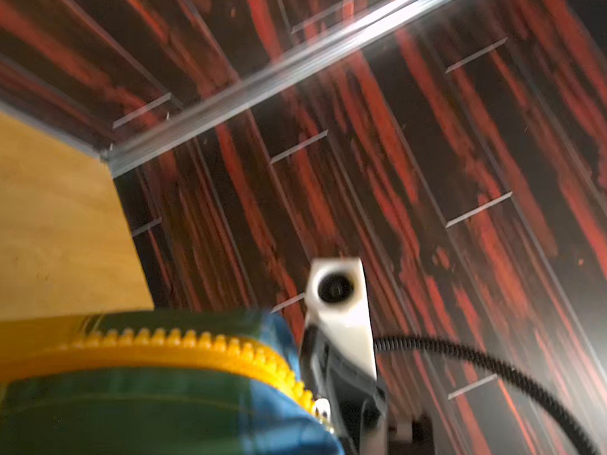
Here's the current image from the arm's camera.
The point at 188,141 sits 27.9 in from the camera.
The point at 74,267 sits 19.1 in from the camera.
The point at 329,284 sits 8.9 in from the camera.
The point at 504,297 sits 22.3 in from the camera.
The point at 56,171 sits 21.1 in from the camera.
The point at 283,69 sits 26.7 in from the camera.
